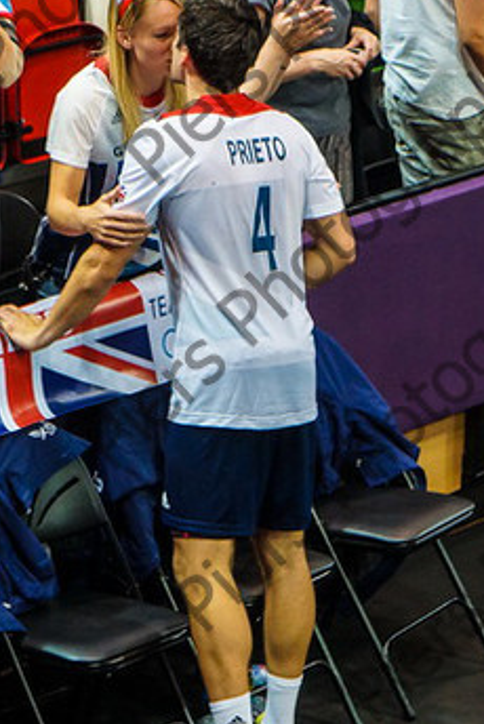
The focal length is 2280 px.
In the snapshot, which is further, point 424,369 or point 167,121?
point 424,369

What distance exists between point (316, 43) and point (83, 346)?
4.56 feet

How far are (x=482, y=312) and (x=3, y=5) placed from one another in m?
1.91

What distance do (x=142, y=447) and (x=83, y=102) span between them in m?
0.93

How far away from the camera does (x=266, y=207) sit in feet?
17.8

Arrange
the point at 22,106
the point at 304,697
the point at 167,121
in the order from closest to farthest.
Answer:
the point at 167,121 → the point at 304,697 → the point at 22,106

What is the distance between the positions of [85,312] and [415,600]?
1.71 metres

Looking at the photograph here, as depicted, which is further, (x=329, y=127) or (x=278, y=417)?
(x=329, y=127)

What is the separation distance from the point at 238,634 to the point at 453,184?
1.92 meters

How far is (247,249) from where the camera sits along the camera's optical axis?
17.8 feet

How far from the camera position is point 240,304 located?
5454mm

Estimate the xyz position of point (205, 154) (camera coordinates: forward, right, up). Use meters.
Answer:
(5.34, -0.09, 0.49)

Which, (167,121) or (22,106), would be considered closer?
(167,121)

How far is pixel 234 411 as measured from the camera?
5.50 meters

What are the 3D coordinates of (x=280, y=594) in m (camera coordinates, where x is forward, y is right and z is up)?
(5.73, 0.10, -0.58)

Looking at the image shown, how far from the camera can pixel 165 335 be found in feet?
20.1

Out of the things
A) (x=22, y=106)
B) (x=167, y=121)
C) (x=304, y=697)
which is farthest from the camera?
(x=22, y=106)

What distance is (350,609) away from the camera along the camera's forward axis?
6.56 meters

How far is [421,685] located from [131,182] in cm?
182

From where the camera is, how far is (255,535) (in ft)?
18.8

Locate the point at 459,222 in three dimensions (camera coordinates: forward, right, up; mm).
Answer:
(6973, 665, 427)

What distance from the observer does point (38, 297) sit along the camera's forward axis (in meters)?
6.22

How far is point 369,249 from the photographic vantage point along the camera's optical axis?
669 centimetres
